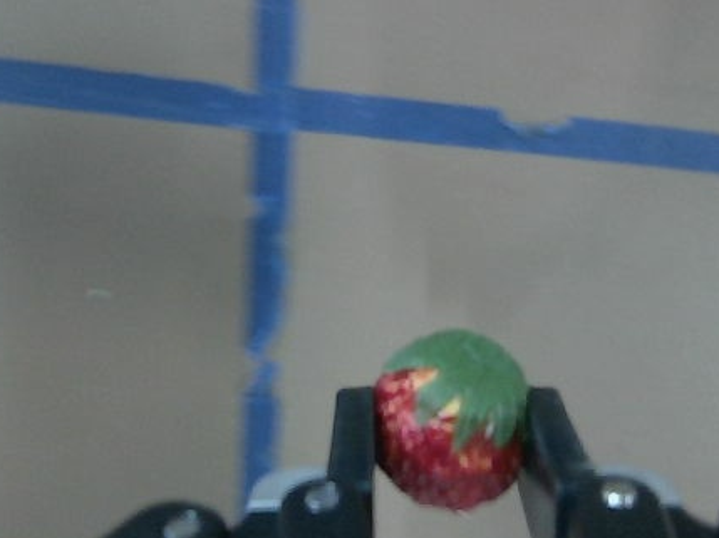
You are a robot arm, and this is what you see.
the spot at (27, 305) z-depth ... 212 mm
the spot at (218, 503) z-depth ... 225 mm
the spot at (218, 505) z-depth ... 225 mm
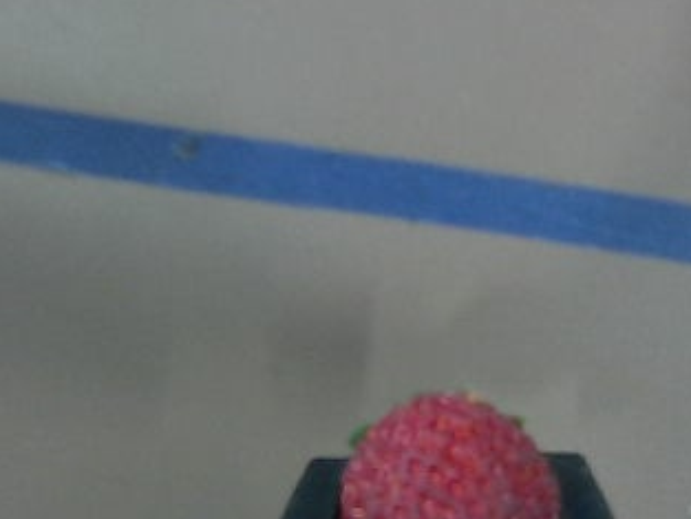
the spot at (369, 140) z-depth ... 157 mm
the spot at (508, 107) z-depth ... 156 mm
the spot at (546, 62) z-depth ... 154 mm
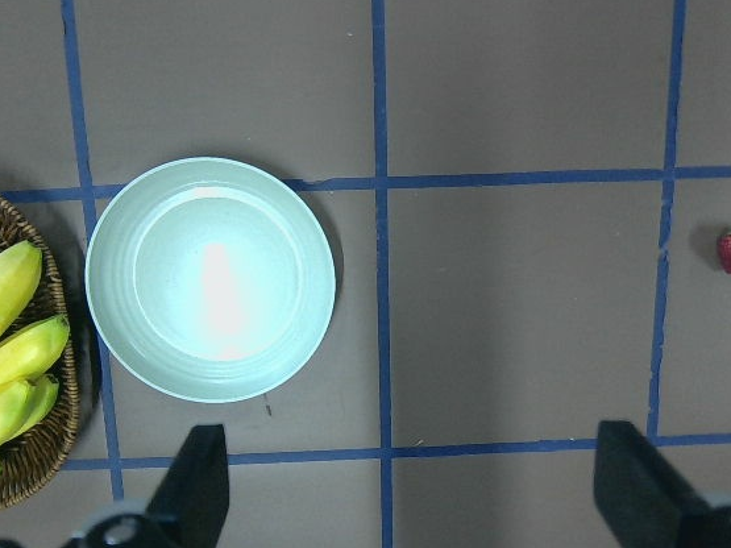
the spot at (16, 329) z-depth ... 502 mm
the spot at (403, 108) z-depth ... 495 mm
the spot at (393, 249) z-depth ... 512 mm
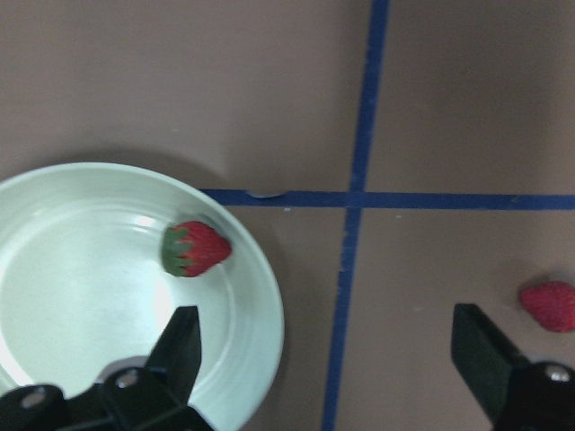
the spot at (255, 108) z-depth ... 230 mm
the spot at (443, 395) z-depth ... 293 mm
the spot at (146, 207) z-depth ... 233 mm
